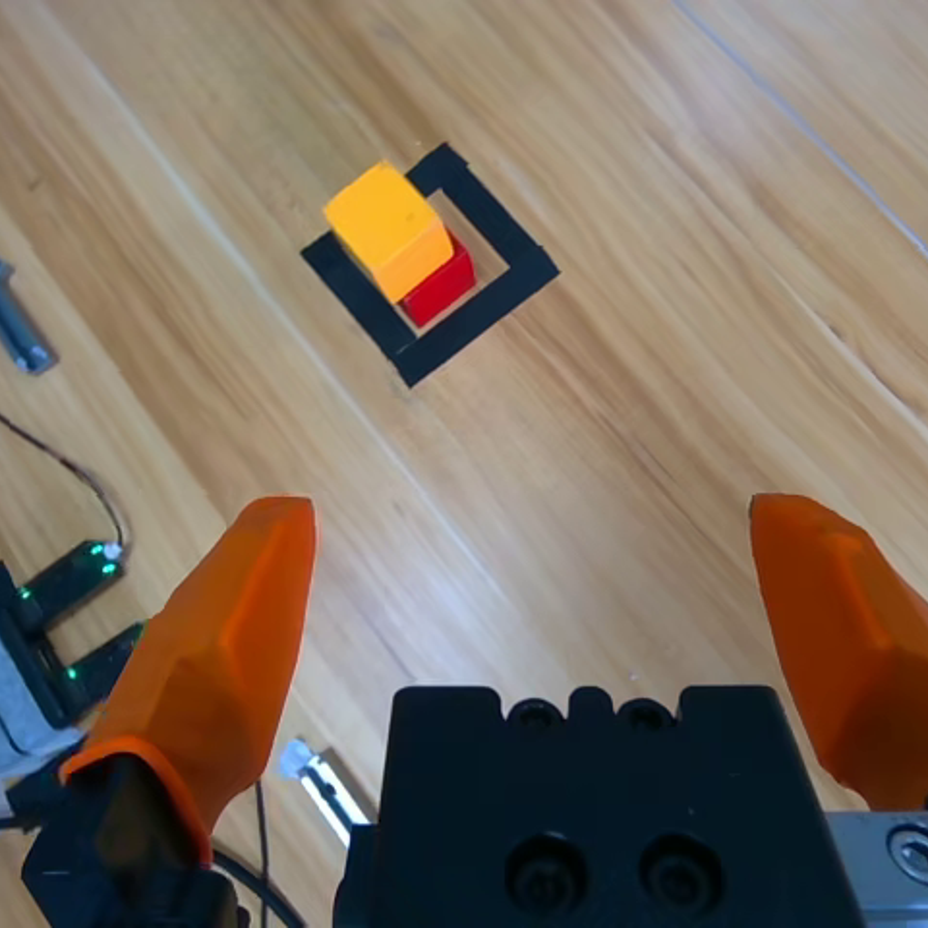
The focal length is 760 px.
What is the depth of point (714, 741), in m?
0.077
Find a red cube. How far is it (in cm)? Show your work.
Position in the image: (451, 281)
Opposite edges: (414, 324), (468, 253)
Apparent size = sqrt((468 - 414)^2 + (324 - 253)^2) = 89 px
Actual size ≈ 4.7 cm
Depth = focal length * actual size / apparent size = 760 * 4.7 / 89 = 40.1 cm
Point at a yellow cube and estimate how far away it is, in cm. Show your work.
Position in the image: (381, 217)
Opposite edges: (353, 183), (427, 275)
Apparent size = sqrt((427 - 353)^2 + (275 - 183)^2) = 118 px
Actual size ≈ 5.2 cm
Depth = focal length * actual size / apparent size = 760 * 5.2 / 118 = 33.5 cm
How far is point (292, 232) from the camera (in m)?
0.420
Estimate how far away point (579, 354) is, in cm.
39.8
